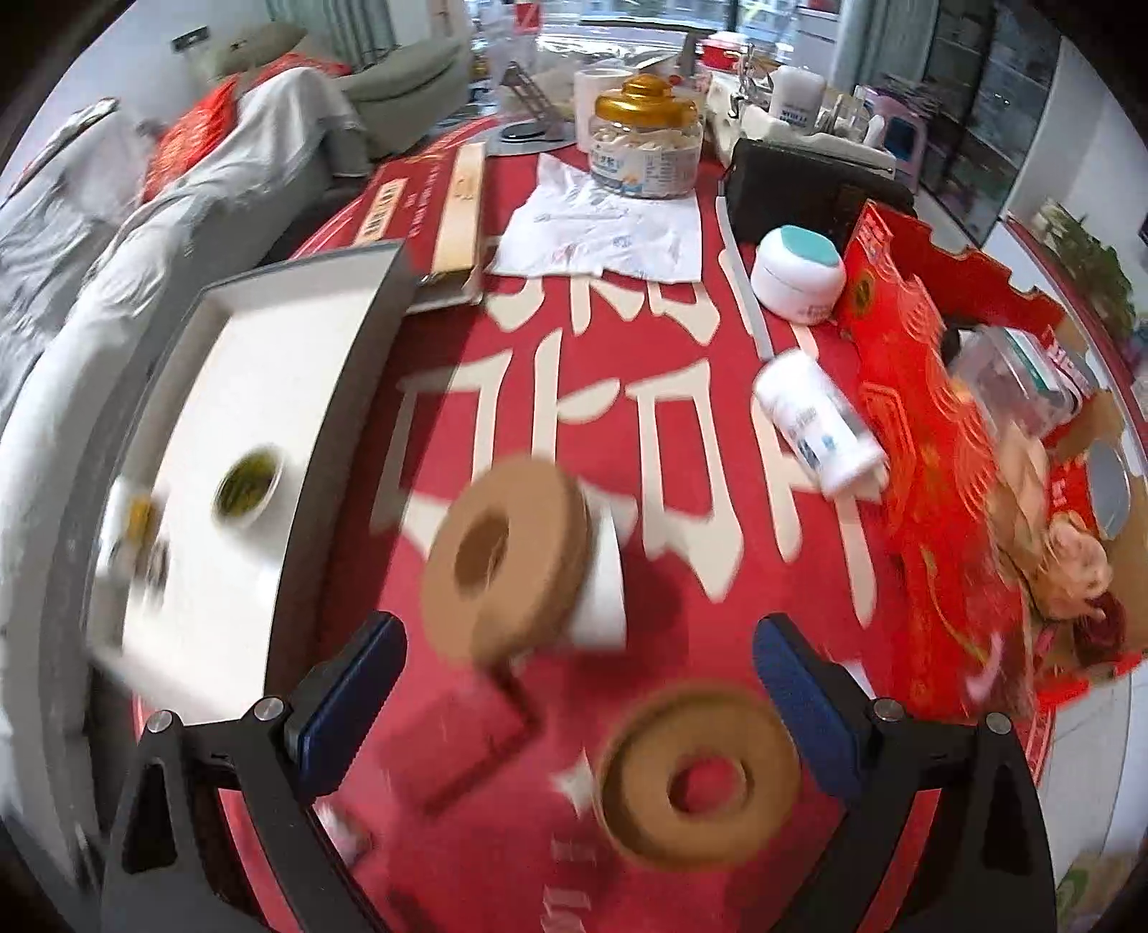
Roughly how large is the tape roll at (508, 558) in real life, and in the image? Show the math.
Real size ≈ 7.4 cm
Edge pixels: (469, 663), (546, 461)
Size in pixels = √((546 - 469)² + (663 - 461)²) = 216 px
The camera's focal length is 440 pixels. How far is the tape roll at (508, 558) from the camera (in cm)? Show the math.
Distance = focal length · real size / size in pixels = 440 · 7.4 / 216 = 15.1 cm
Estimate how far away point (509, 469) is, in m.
0.161
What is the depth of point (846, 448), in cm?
17.6
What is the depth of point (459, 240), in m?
0.272
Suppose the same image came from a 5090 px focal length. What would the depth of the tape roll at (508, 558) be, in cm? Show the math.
Distance = focal length · real size / size in pixels = 5090 · 7.4 / 216 = 174.4 cm
